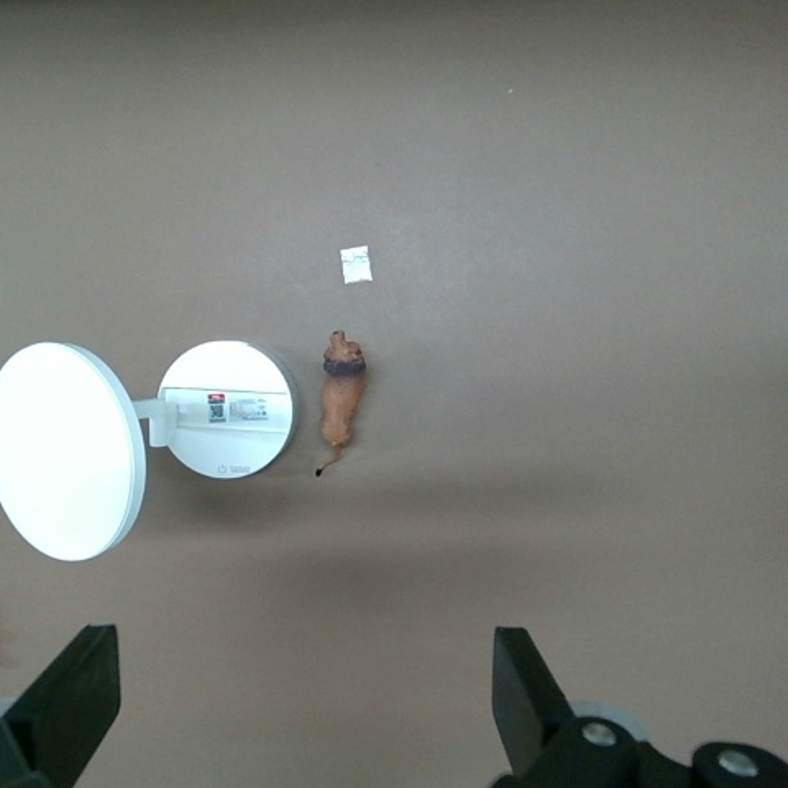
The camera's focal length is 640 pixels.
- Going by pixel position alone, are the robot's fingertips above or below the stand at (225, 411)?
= below
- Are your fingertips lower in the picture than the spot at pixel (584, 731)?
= no
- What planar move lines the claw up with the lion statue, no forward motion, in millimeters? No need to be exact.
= right 6 and up 26
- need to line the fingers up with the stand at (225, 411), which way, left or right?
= left
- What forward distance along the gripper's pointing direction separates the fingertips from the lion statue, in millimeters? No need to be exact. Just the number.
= 353
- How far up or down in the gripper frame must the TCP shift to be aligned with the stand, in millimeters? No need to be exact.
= up 20
